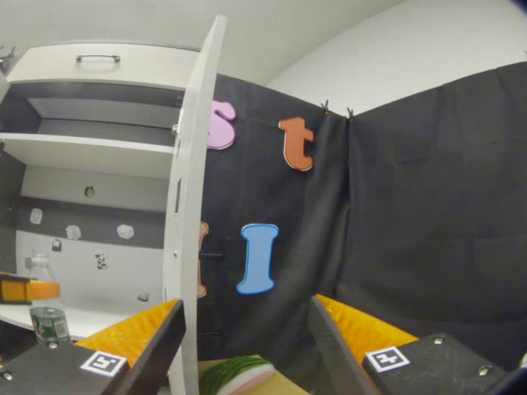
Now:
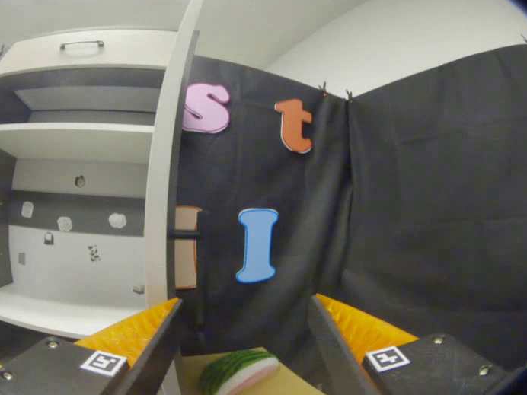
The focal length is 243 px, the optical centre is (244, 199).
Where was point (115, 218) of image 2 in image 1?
[123, 228]
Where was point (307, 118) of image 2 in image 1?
[309, 136]
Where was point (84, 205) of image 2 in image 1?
[93, 215]
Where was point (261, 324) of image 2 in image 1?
[258, 333]
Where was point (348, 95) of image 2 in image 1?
[349, 113]
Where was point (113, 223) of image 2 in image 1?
[120, 233]
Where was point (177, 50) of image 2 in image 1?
[205, 89]
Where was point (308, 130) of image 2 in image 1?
[309, 148]
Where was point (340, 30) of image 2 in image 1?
[344, 46]
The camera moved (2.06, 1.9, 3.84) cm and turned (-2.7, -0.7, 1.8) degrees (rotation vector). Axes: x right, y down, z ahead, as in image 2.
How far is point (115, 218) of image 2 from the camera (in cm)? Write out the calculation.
Match in image 1: (123, 228)
Lens distortion: too large to triangulate
Depth by eye ≈ 68.3 cm
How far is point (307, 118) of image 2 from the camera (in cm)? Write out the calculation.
Match in image 1: (309, 136)
Lens distortion: too large to triangulate
Depth by eye ≈ 97.9 cm
